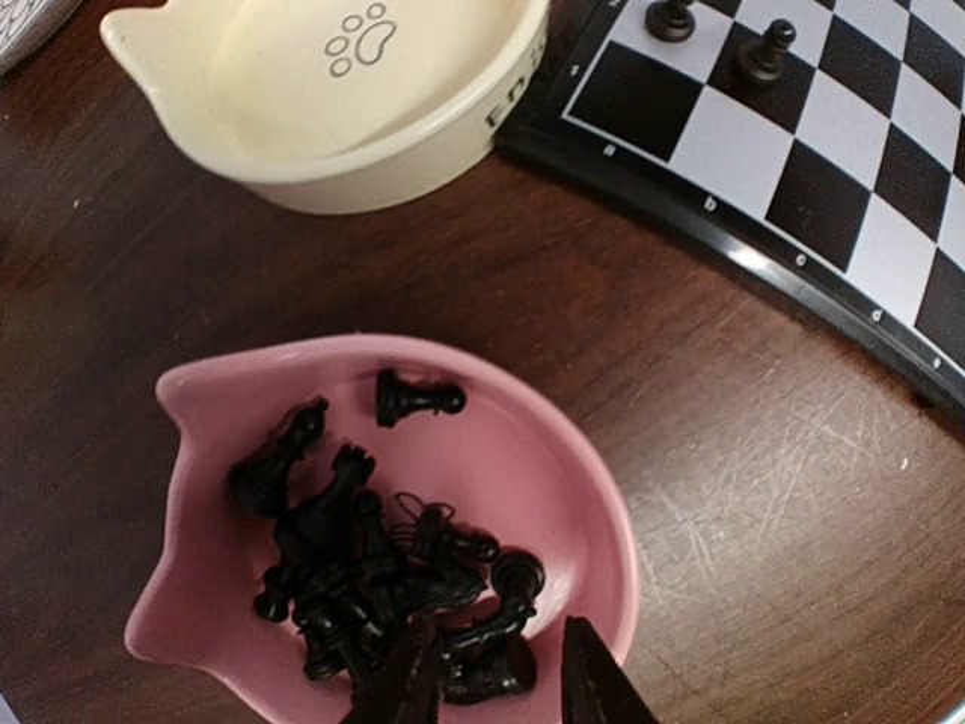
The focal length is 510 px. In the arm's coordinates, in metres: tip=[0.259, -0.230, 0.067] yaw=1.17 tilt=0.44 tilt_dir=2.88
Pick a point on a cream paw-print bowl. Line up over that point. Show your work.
Cream paw-print bowl: at (336, 106)
Where the gripper would land: (511, 565)
Offset right in the image ≈ -0.054 m
Offset up in the image ≈ 0.139 m
Image right, in the arm's axes = (cos(yaw), sin(yaw)) = (cos(1.17), sin(1.17)) = (0.390, 0.921)
Image up, in the arm's axes = (-sin(yaw), cos(yaw)) = (-0.921, 0.390)
Move = offset right * image right + offset up * image up = -0.054 * (0.390, 0.921) + 0.139 * (-0.921, 0.390) = (-0.149, 0.004) m
New position = tip + move = (0.259, -0.230) + (-0.149, 0.004) = (0.110, -0.226) m
Distance to move = sqrt((-0.149)^2 + 0.004^2) = 0.149 m
Lined up before moving (within 0.02 m)? 0.149 >= 0.02, so no
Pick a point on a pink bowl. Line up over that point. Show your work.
Pink bowl: at (520, 474)
Where the gripper would land: (511, 565)
Offset right in the image ≈ 0.002 m
Offset up in the image ≈ 0.026 m
Image right, in the arm's axes = (cos(yaw), sin(yaw)) = (cos(1.17), sin(1.17)) = (0.390, 0.921)
Image up, in the arm's axes = (-sin(yaw), cos(yaw)) = (-0.921, 0.390)
Move = offset right * image right + offset up * image up = 0.002 * (0.390, 0.921) + 0.026 * (-0.921, 0.390) = (-0.023, 0.012) m
New position = tip + move = (0.259, -0.230) + (-0.023, 0.012) = (0.236, -0.218) m
Distance to move = sqrt((-0.023)^2 + 0.012^2) = 0.026 m
Lined up before moving (within 0.02 m)? 0.026 >= 0.02, so no
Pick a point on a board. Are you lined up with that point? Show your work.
Board: at (822, 180)
Where the gripper would land: (511, 565)
Offset right in the image ≈ 0.095 m
Offset up in the image ≈ 0.113 m
Image right, in the arm's axes = (cos(yaw), sin(yaw)) = (cos(1.17), sin(1.17)) = (0.390, 0.921)
Image up, in the arm's axes = (-sin(yaw), cos(yaw)) = (-0.921, 0.390)
Move = offset right * image right + offset up * image up = 0.095 * (0.390, 0.921) + 0.113 * (-0.921, 0.390) = (-0.067, 0.132) m
New position = tip + move = (0.259, -0.230) + (-0.067, 0.132) = (0.192, -0.098) m
Distance to move = sqrt((-0.067)^2 + 0.132^2) = 0.148 m
Lined up (within 0.02 m)? 0.148 >= 0.02, so no
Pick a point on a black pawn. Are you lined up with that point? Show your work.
Black pawn: at (671, 23)
Where the gripper would land: (511, 565)
Offset right in the image ≈ 0.049 m
Offset up in the image ≈ 0.158 m
Image right, in the arm's axes = (cos(yaw), sin(yaw)) = (cos(1.17), sin(1.17)) = (0.390, 0.921)
Image up, in the arm's axes = (-sin(yaw), cos(yaw)) = (-0.921, 0.390)
Move = offset right * image right + offset up * image up = 0.049 * (0.390, 0.921) + 0.158 * (-0.921, 0.390) = (-0.126, 0.107) m
New position = tip + move = (0.259, -0.230) + (-0.126, 0.107) = (0.133, -0.123) m
Distance to move = sqrt((-0.126)^2 + 0.107^2) = 0.165 m
Lined up (within 0.02 m)? 0.165 >= 0.02, so no
